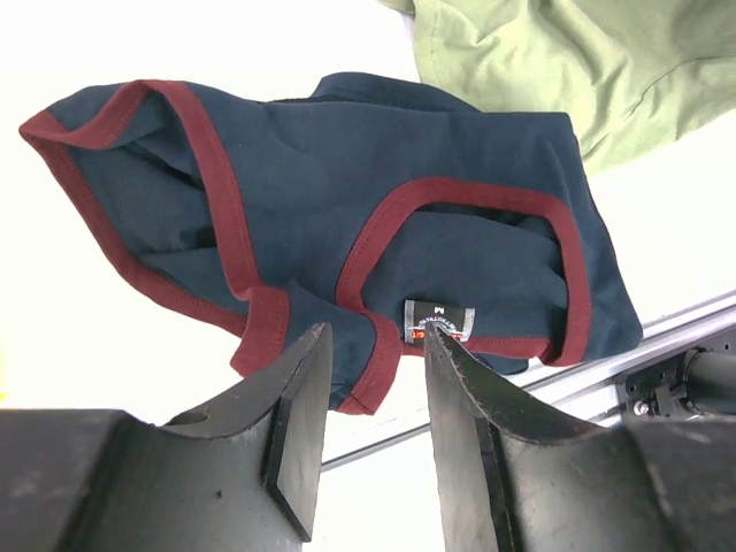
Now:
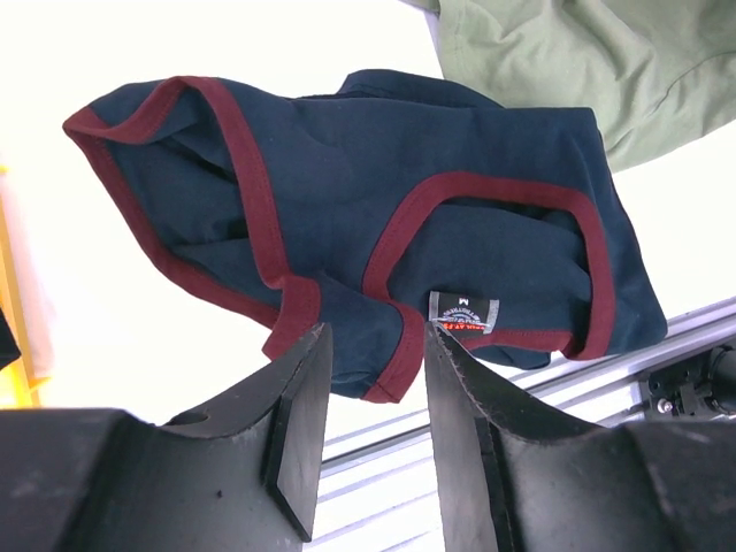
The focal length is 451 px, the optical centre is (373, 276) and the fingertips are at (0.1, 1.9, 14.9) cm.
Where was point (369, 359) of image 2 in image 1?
[342, 371]
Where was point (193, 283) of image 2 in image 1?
[161, 293]
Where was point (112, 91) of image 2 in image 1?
[72, 94]
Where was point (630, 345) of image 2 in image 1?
[606, 350]
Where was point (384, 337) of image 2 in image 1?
[357, 348]
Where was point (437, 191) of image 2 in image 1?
[412, 197]
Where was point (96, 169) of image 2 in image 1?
[56, 175]
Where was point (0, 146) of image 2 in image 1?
out of view
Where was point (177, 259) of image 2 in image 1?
[144, 268]
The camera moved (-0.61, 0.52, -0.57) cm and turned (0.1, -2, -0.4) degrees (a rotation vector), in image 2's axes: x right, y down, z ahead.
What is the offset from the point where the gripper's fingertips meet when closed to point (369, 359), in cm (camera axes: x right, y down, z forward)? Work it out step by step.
In image 1: (342, 371)
Lens distortion: small
Without the rotation = (342, 371) rotated by (-0.1, 2, 0.4) degrees = (357, 371)
Shift in x = 357 - 369 = -12 px
Pixels from centre = 357 - 373 = -16 px
Depth = (focal length * move right - pixels from centre * move ahead) / shift = (451 * (-0.61) - (-16) * (-0.57)) / (-12) = (-275.11 - 9.12) / (-12) = -284.23 / (-12) = 23.7 cm
Right of the camera = (x - centre x) * depth / focal length = (369 - 373) * 23.7 / 451 = -0.2 cm
Down from the camera = (y - centre y) * depth / focal length = (359 - 276) * 23.7 / 451 = 4.4 cm
From the fingertips = (right, down, depth) - fingertips = (-0.2, 4.4, 23.7) - (0.1, 1.9, 14.9) = (-0.3, 2.5, 8.8) cm
Would the fingertips close on that exact spot? no
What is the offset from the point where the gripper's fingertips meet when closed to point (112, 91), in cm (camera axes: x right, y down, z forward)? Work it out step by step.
In image 1: (72, 94)
Lens distortion: small
Without the rotation = (72, 94) rotated by (-0.1, 2, 0.4) degrees = (96, 97)
Shift in x = 96 - 112 = -16 px
Pixels from centre = 96 - 373 = -277 px
Depth = (focal length * move right - pixels from centre * move ahead) / shift = (451 * (-0.61) - (-277) * (-0.57)) / (-16) = (-275.11 - 157.89) / (-16) = -433 / (-16) = 27.1 cm
Right of the camera: about -16.0 cm
Down from the camera: about -11.3 cm
From the fingertips = (right, down, depth) - fingertips = (-16.0, -11.3, 27.1) - (0.1, 1.9, 14.9) = (-16.1, -13.2, 12.2) cm
Would the fingertips close on that exact spot? no
